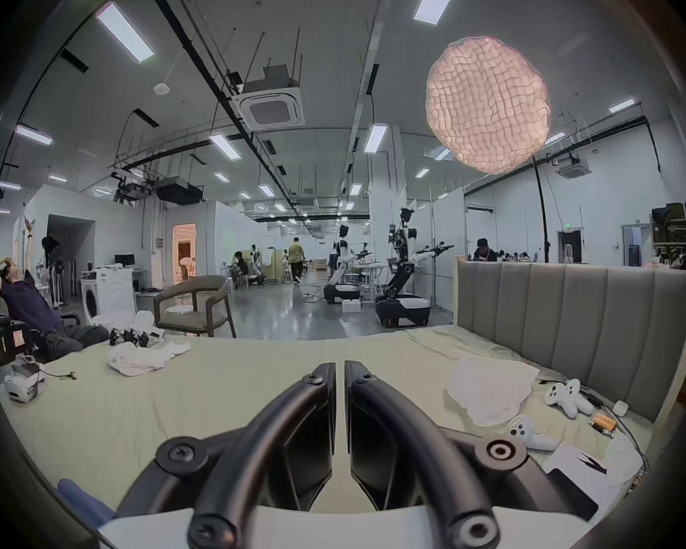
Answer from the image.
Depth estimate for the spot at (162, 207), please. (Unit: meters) 5.863m
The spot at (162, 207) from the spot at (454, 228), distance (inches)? 346.8in
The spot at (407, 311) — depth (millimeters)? 2577mm
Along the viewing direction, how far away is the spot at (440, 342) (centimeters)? 88.4cm
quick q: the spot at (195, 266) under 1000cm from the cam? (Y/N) Y
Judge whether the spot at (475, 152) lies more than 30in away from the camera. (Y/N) Y
